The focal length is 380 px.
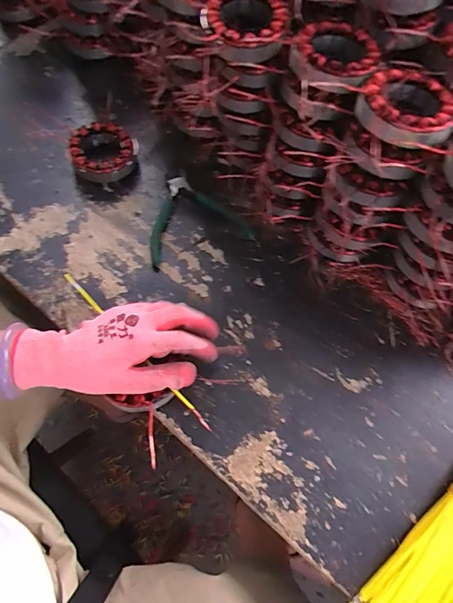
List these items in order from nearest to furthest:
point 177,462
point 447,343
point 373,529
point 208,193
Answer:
1. point 373,529
2. point 447,343
3. point 208,193
4. point 177,462

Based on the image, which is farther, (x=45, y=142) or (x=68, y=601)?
(x=45, y=142)

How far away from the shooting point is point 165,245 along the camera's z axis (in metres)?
0.481

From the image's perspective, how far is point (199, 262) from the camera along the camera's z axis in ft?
1.562

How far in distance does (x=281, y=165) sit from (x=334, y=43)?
0.128 m

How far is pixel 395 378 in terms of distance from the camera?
0.423 m

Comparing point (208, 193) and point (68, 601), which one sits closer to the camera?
point (68, 601)

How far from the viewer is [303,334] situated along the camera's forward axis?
17.35 inches

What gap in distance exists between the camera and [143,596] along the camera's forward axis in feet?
1.399

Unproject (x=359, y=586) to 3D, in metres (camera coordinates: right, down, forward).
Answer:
(0.118, 0.253, 0.337)

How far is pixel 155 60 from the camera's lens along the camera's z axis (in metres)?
0.458

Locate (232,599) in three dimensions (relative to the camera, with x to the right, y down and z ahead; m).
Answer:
(0.006, 0.311, 0.396)

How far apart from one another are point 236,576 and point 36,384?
0.304m

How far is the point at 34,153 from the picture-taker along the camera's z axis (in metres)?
0.535

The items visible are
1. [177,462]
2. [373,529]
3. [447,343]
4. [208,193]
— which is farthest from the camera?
[177,462]

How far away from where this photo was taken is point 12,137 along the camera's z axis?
53.4cm

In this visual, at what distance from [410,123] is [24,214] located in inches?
17.65

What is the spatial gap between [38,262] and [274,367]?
1.005 ft

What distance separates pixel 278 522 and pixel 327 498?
53 mm

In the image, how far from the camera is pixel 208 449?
38.0 centimetres

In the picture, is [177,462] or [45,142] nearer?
[45,142]

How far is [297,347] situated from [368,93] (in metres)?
0.262

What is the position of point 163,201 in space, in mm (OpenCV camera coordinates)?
(-85, -135, 513)
